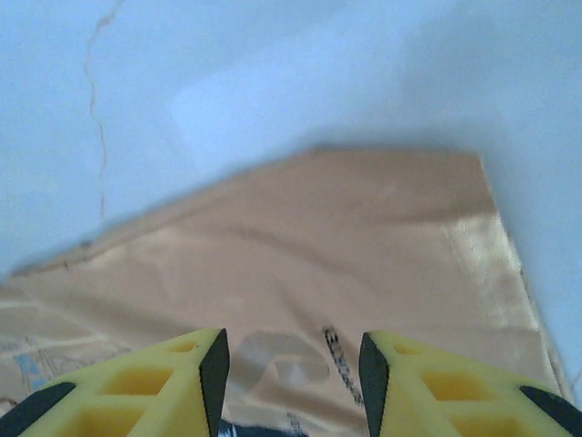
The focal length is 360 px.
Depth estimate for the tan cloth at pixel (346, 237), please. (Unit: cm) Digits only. 16.3
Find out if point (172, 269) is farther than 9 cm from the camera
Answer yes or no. yes
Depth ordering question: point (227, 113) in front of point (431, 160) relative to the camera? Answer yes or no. no
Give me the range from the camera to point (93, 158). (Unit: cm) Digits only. 19.9
